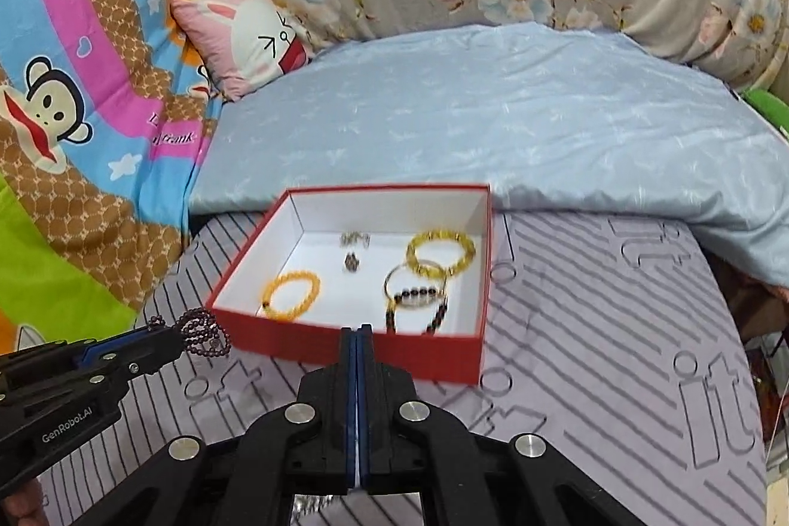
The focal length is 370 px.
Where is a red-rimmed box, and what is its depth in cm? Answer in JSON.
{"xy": [299, 236], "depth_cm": 45.8}
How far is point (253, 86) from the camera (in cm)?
90.6
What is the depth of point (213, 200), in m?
0.52
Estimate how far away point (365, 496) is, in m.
0.22
